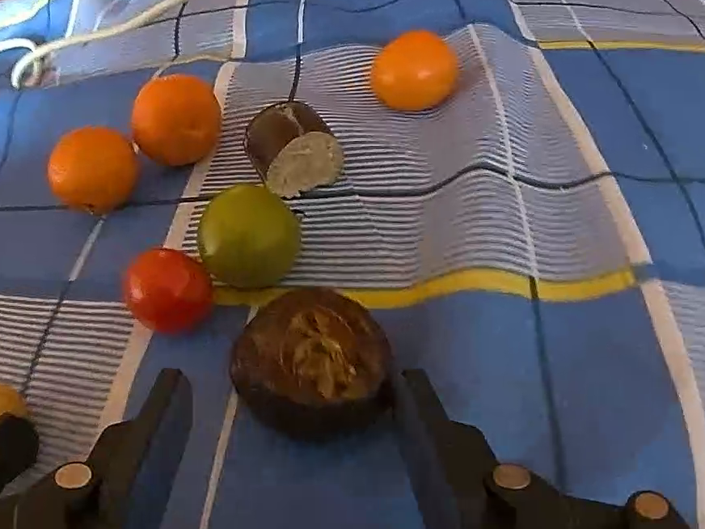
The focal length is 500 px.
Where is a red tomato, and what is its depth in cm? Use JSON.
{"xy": [169, 289], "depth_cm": 14.5}
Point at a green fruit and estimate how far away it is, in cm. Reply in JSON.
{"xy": [250, 237], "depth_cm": 14.9}
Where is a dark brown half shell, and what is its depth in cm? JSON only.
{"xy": [310, 362], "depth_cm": 12.0}
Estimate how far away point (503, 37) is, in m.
0.223
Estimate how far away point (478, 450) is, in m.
0.083
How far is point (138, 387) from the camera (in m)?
0.148
